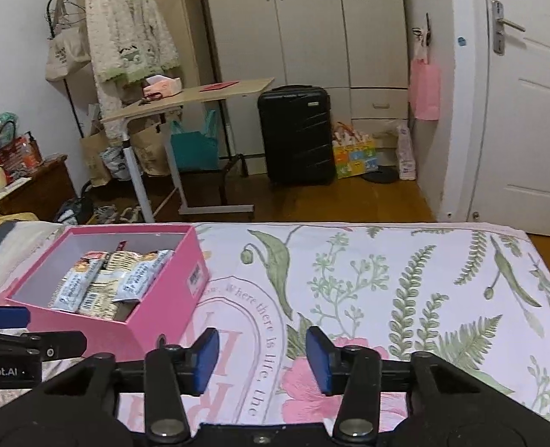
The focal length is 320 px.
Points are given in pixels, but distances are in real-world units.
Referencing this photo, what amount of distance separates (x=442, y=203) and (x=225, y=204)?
107.1 centimetres

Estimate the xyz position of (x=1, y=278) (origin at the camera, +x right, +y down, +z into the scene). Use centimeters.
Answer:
(-74.7, 12.3, 62.2)

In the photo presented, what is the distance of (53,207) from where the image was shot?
48.02 inches

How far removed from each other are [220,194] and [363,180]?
81.3cm

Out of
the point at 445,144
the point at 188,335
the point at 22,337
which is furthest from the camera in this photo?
the point at 445,144

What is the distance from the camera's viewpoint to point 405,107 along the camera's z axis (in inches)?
66.84

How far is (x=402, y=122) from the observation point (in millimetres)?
1700

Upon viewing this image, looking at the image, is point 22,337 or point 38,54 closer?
point 22,337

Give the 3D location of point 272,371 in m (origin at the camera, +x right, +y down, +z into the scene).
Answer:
(-0.002, 0.179, 0.358)

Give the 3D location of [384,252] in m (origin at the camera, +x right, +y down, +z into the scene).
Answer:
(0.190, 0.047, 0.529)

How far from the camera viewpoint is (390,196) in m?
1.622

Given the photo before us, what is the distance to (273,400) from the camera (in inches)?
12.69

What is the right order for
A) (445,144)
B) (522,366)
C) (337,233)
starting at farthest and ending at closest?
(445,144) → (337,233) → (522,366)

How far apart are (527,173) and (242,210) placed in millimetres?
1378

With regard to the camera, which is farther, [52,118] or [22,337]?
[52,118]

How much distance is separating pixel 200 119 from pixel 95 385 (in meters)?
1.986

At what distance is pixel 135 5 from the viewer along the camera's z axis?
4.235ft

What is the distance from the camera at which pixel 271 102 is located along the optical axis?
1.533m

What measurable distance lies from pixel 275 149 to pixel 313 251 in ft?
3.958

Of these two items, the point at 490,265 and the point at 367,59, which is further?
the point at 367,59

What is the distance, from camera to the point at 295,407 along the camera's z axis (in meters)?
0.309

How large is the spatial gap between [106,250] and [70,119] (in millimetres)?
1678

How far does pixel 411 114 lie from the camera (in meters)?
1.640
